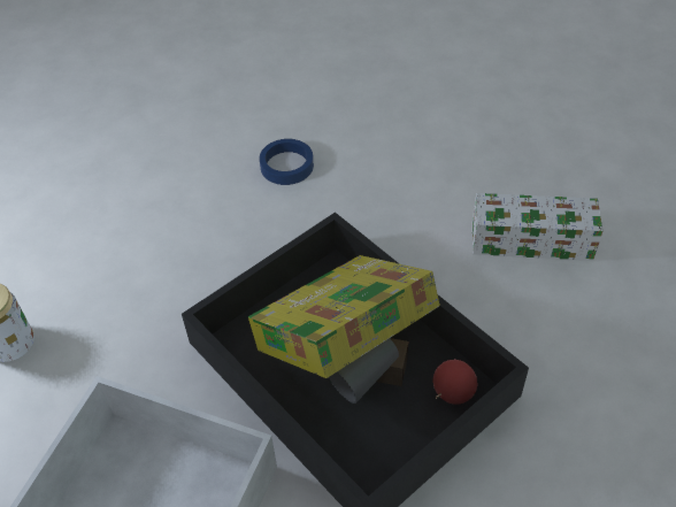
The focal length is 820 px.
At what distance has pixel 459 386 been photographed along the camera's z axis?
1.128 m

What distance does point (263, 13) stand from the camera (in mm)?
1830

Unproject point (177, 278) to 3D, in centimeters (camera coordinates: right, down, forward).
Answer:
(-26.2, 4.1, 133.9)

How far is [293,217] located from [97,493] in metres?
0.558

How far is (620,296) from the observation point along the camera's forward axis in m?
1.293

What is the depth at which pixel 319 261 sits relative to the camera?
1.351 metres

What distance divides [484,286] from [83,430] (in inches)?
25.18

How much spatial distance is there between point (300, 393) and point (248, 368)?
0.090 m

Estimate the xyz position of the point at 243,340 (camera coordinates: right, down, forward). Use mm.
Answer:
(-145, 133, 1252)

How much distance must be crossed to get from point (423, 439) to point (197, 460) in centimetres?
31.2

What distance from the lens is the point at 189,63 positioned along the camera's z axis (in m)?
1.716

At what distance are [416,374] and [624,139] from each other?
653 mm

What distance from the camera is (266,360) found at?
1228 mm

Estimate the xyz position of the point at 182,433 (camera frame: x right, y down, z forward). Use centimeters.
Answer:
(-21.5, 24.9, 113.5)

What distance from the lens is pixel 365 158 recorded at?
1514 millimetres

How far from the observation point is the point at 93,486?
43.46 inches

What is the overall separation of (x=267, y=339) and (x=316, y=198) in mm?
389

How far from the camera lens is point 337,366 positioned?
1061 millimetres
